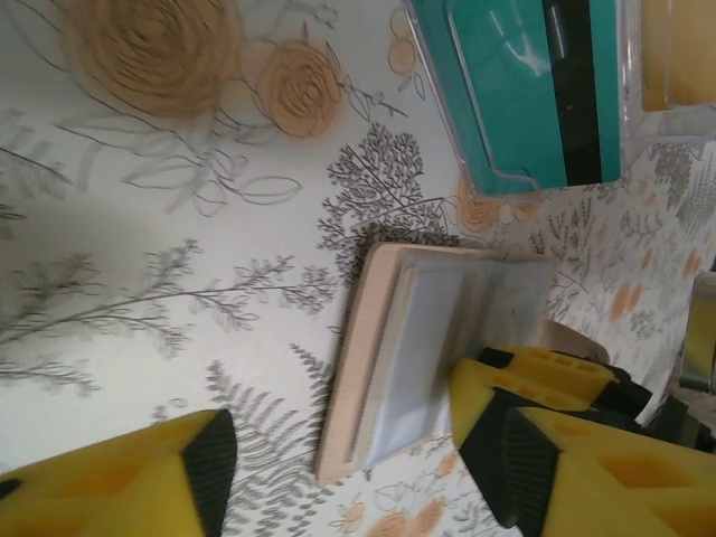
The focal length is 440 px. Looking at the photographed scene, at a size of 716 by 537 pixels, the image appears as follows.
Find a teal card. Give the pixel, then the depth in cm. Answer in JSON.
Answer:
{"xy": [526, 90], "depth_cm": 15.0}

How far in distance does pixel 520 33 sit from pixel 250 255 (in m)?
0.110

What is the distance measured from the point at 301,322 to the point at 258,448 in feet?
0.161

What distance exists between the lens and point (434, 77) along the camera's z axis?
16.0 cm

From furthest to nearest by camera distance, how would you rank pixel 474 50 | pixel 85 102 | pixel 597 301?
pixel 597 301 > pixel 474 50 > pixel 85 102

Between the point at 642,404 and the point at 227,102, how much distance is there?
0.670 feet

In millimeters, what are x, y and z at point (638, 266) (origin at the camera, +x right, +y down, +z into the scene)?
(250, -2, 391)

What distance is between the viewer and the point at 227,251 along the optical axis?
0.420 feet

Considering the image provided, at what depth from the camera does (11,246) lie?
0.094 metres

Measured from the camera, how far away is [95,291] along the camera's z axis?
0.108 metres

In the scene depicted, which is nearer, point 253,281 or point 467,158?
point 253,281

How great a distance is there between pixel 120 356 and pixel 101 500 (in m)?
0.065

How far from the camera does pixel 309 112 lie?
0.132 metres

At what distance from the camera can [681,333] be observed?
61.4 cm

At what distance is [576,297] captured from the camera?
315 mm

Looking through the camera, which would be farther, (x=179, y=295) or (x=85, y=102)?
(x=179, y=295)

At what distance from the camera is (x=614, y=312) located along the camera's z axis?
385 millimetres

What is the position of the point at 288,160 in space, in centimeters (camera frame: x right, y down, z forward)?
(-2.2, -3.3, 13.2)
